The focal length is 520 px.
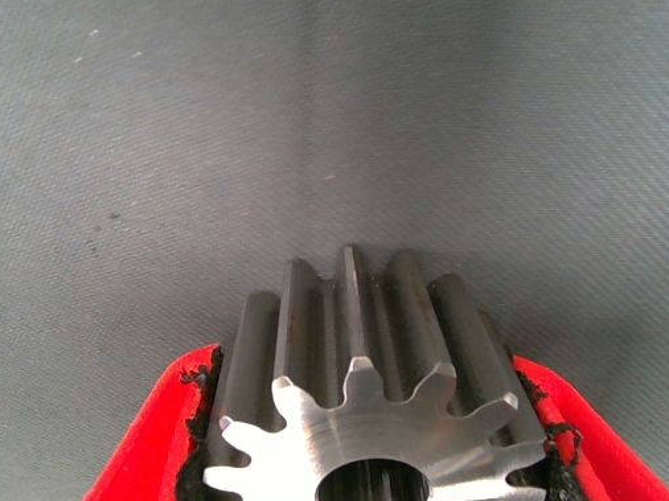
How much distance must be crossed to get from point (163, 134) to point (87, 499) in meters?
0.053

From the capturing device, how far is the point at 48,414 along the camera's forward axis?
11.4 cm

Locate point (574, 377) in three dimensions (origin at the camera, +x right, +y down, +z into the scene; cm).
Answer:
(4.8, 2.5, 10.5)

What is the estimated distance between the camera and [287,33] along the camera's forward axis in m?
0.075

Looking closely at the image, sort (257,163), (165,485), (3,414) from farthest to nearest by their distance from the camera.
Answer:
(3,414) > (257,163) > (165,485)

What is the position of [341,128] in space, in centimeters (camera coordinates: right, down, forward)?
(0.1, -1.9, 8.1)

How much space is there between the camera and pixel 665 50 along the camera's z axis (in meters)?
0.076

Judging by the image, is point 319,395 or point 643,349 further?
point 643,349

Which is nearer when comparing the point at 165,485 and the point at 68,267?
the point at 165,485

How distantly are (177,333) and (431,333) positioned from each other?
0.053m

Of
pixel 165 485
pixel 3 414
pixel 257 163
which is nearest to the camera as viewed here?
pixel 165 485

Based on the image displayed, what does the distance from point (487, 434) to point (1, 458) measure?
0.118 metres

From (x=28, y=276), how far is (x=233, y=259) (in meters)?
0.040

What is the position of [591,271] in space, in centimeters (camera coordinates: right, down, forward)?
(4.6, 0.4, 9.3)

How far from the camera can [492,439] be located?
71 millimetres

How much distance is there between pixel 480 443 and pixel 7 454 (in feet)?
0.377

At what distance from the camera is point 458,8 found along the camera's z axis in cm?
7.3

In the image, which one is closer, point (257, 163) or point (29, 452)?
point (257, 163)

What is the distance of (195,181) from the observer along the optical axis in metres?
0.086

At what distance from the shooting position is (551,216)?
0.088 meters

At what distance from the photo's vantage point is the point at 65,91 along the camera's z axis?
7.9cm

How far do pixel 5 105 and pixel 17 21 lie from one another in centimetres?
1.3

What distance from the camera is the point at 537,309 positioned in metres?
0.097
